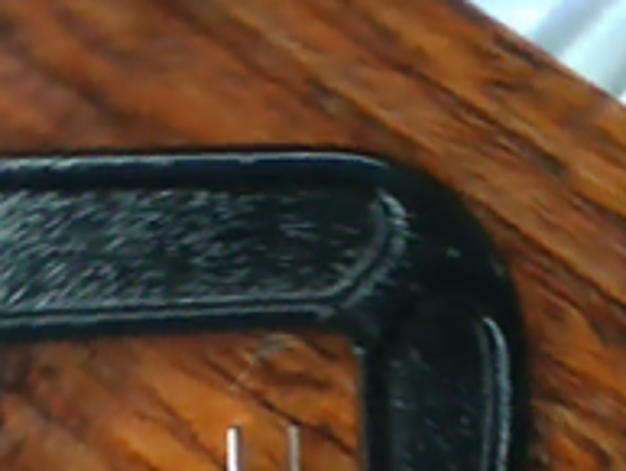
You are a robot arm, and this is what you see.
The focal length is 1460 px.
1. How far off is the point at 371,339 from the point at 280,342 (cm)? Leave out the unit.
2.7
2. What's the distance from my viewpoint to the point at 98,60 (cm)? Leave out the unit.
36.3
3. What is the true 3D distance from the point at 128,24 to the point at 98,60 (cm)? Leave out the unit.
1.1
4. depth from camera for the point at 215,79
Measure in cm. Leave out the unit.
36.3
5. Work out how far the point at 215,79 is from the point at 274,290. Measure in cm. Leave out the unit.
5.5
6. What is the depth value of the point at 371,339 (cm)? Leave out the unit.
34.7
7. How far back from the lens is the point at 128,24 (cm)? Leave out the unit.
36.4
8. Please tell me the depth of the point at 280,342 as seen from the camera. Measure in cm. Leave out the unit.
36.2
